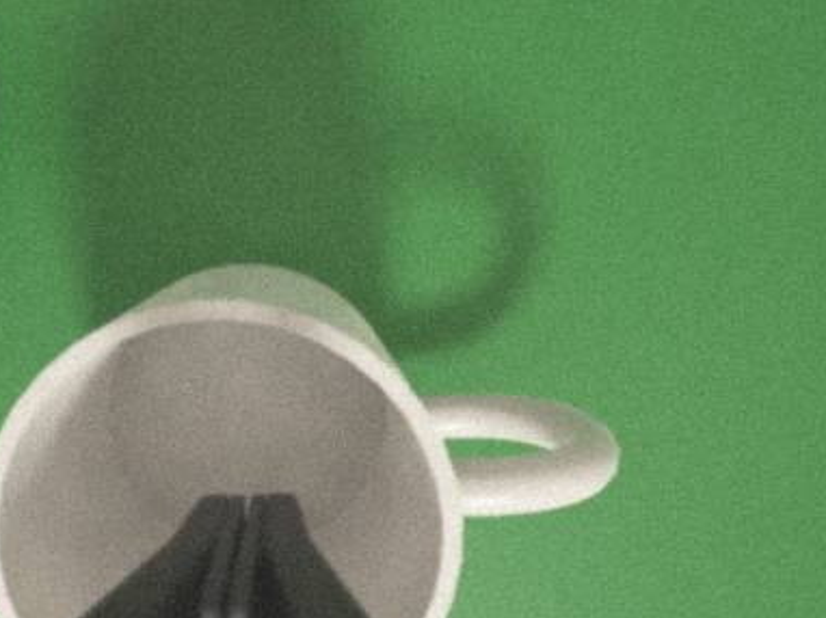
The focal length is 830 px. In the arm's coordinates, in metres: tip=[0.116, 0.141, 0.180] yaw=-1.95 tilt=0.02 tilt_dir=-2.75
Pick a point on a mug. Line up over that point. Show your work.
Mug: at (256, 437)
Spot straight below the gripper: (267, 418)
Error right in the picture ≈ -0.003 m
Error up in the picture ≈ -0.006 m
Picture right, in the arm's axes = (cos(yaw), sin(yaw)) = (cos(-1.95), sin(-1.95)) = (-0.370, -0.929)
Picture up, in the arm's axes = (-sin(yaw), cos(yaw)) = (0.929, -0.370)
Move = error right * picture right + error up * picture up = -0.003 * (-0.370, -0.929) + (-0.006) * (0.929, -0.370) = (-0.004, 0.005) m
Goal = tip + move = (0.116, 0.141) + (-0.004, 0.005) = (0.112, 0.146) m
Distance to move = sqrt((-0.004)^2 + 0.005^2) = 0.006 m
Lined up before moving (within 0.02 m)? 0.006 < 0.02, so yes
